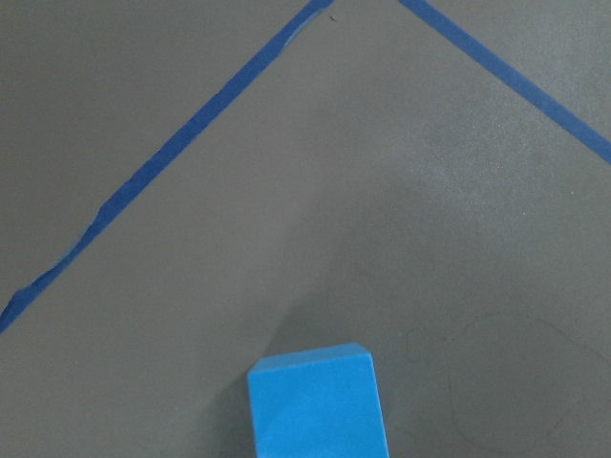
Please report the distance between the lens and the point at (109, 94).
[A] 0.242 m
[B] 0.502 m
A

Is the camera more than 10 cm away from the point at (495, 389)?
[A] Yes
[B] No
A

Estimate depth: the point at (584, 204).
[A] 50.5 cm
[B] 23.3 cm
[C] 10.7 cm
B

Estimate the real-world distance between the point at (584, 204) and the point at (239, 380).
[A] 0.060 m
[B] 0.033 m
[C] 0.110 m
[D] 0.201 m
D

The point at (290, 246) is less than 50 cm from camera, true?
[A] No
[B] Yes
B

